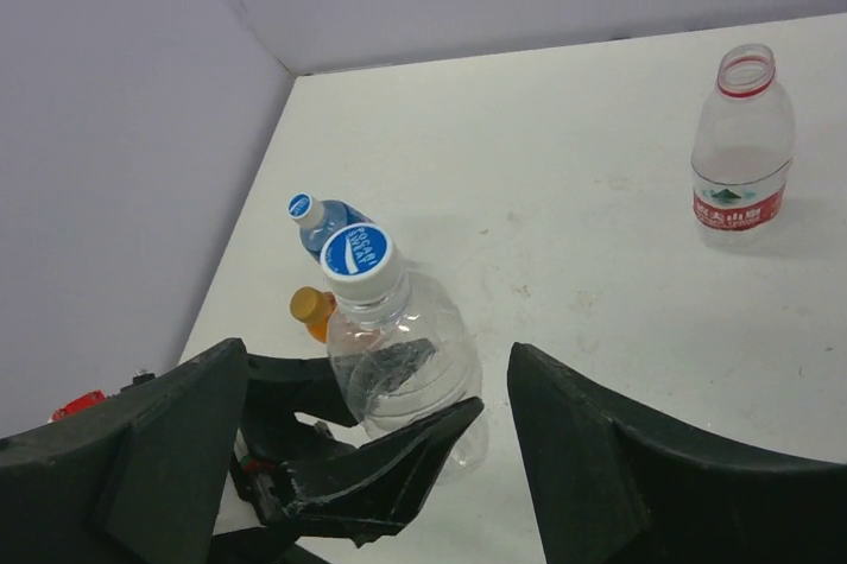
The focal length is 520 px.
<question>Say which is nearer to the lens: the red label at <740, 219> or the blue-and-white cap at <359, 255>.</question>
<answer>the blue-and-white cap</answer>
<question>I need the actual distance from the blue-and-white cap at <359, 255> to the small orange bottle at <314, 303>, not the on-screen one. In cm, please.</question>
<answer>around 38.5cm</answer>
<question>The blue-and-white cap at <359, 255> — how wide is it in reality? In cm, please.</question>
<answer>around 2.9cm</answer>
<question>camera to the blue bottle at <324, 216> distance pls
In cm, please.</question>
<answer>around 52.2cm</answer>
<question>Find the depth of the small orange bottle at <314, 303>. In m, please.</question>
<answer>around 0.573m</answer>
